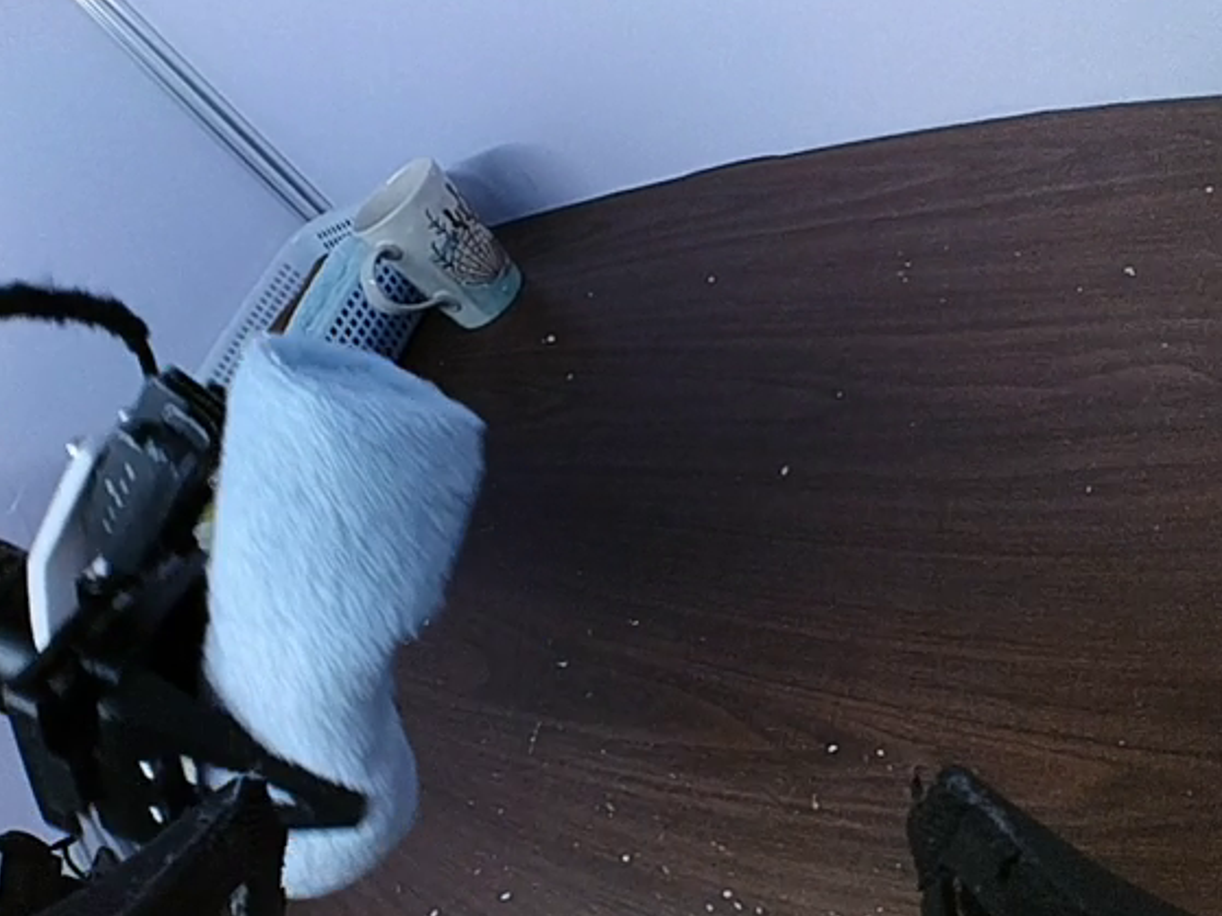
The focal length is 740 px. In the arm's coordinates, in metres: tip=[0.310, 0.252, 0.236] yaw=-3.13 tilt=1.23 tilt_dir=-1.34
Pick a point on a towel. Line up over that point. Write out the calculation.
Towel: at (350, 462)
Going straight down, the gripper lands at: (907, 903)
Error right in the picture ≈ -0.051 m
Error up in the picture ≈ 0.079 m
Picture right, in the arm's axes = (cos(yaw), sin(yaw)) = (cos(-3.13), sin(-3.13)) = (-1.000, -0.012)
Picture up, in the arm's axes = (-sin(yaw), cos(yaw)) = (0.012, -1.000)
Move = error right * picture right + error up * picture up = -0.051 * (-1.000, -0.012) + 0.079 * (0.012, -1.000) = (0.052, -0.078) m
Goal = tip + move = (0.310, 0.252) + (0.052, -0.078) = (0.362, 0.174) m
Length of the move = sqrt(0.052^2 + (-0.078)^2) = 0.094 m
Lined up to begin with (within 0.02 m)? 0.094 >= 0.02, so no
